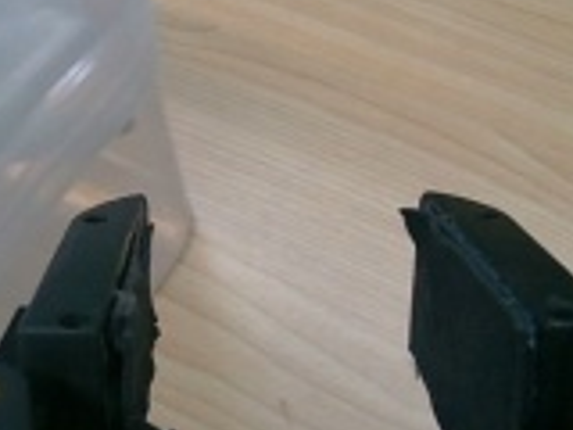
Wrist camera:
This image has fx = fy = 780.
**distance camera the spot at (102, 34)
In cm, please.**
The depth is 19 cm.

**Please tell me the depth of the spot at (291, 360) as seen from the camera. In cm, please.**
The camera is 26 cm from the spot at (291, 360).

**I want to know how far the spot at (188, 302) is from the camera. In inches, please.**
It's about 11 in away.

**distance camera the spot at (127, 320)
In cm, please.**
It's about 8 cm away.

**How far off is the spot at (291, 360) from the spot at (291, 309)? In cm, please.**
2 cm

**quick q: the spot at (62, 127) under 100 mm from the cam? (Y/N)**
N

